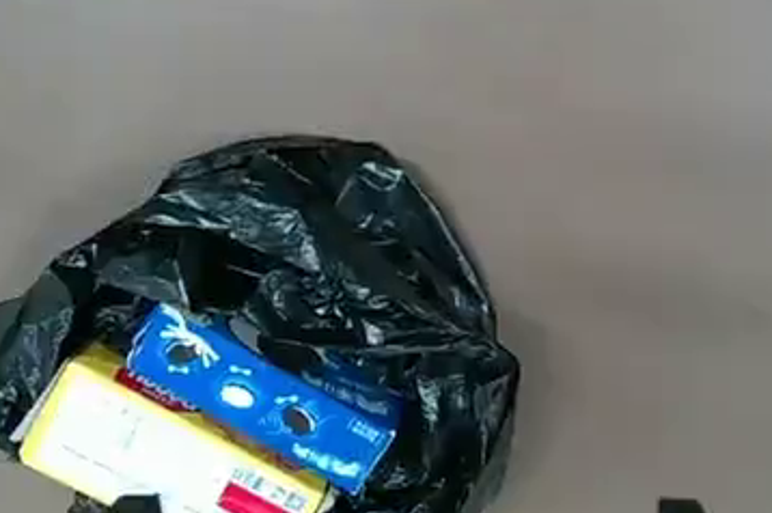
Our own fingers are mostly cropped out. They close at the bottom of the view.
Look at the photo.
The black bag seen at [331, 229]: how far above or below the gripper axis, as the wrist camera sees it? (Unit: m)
0.015 m up

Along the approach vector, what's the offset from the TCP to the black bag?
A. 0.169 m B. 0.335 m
B. 0.335 m

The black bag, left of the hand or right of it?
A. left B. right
A. left

